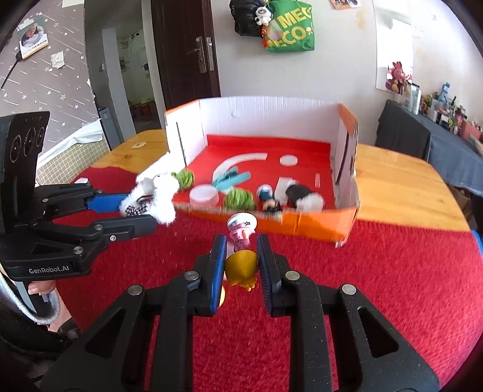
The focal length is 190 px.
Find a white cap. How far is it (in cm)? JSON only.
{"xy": [243, 219], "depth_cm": 12.1}
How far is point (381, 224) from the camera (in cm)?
18.9
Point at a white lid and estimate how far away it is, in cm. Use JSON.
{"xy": [203, 194], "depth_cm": 24.0}
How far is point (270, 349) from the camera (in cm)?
10.8
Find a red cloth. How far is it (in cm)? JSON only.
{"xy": [377, 286], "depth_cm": 13.1}
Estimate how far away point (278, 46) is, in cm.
88.4
